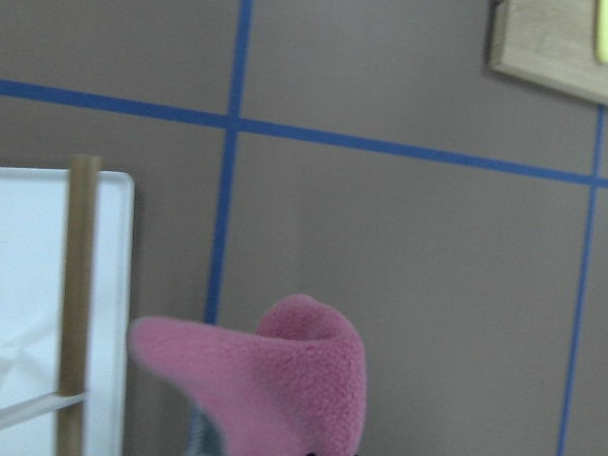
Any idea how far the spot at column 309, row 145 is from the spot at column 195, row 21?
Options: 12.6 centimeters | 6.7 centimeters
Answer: 12.6 centimeters
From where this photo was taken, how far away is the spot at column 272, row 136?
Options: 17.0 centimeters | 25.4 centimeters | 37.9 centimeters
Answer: 37.9 centimeters
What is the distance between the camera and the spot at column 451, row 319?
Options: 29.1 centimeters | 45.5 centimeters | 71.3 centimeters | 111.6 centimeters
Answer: 45.5 centimeters
